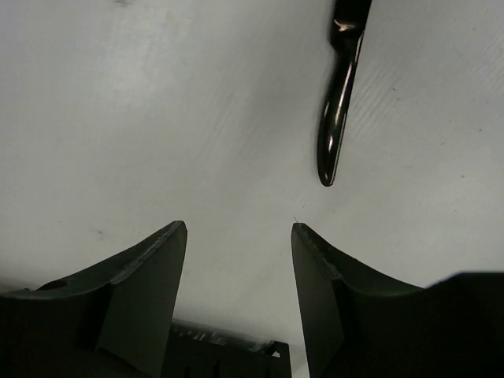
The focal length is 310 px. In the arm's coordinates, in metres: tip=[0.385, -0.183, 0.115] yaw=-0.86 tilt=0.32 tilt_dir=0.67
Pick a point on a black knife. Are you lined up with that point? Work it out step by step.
Black knife: pixel (338, 110)
Spot straight below the gripper: (239, 151)
Offset right in the image ≈ 0.064 m
Offset up in the image ≈ 0.033 m
Image right, in the arm's axes = (cos(yaw), sin(yaw)) = (cos(-0.86), sin(-0.86)) = (0.652, -0.758)
Image up, in the arm's axes = (-sin(yaw), cos(yaw)) = (0.758, 0.652)
Move = offset right * image right + offset up * image up = 0.064 * (0.652, -0.758) + 0.033 * (0.758, 0.652) = (0.067, -0.027) m
Target = tip + move = (0.385, -0.183) + (0.067, -0.027) = (0.452, -0.210) m
Length of the move = sqrt(0.067^2 + (-0.027)^2) = 0.072 m
Lined up (within 0.02 m)? 0.072 >= 0.02, so no
